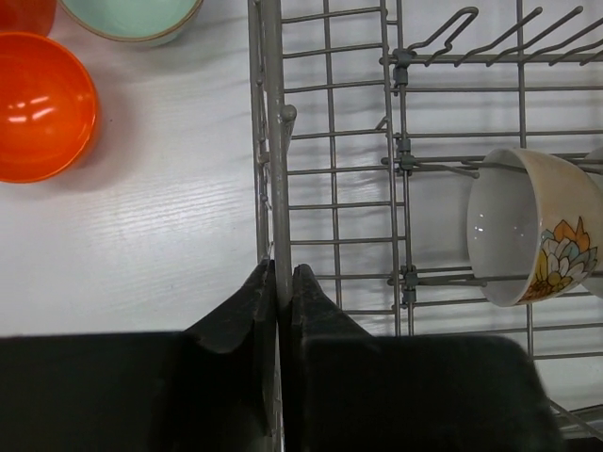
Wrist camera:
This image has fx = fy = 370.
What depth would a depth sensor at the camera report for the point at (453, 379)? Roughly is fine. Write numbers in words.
three centimetres
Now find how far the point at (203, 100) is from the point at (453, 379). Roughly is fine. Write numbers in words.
thirty-five centimetres
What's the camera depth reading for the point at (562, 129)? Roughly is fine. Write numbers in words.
thirty-four centimetres
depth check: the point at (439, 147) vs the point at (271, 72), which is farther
the point at (439, 147)
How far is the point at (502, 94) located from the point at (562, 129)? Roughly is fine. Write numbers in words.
seven centimetres
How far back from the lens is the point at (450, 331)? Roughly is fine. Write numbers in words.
thirty-four centimetres
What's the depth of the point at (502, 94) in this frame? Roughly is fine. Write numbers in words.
thirty-three centimetres
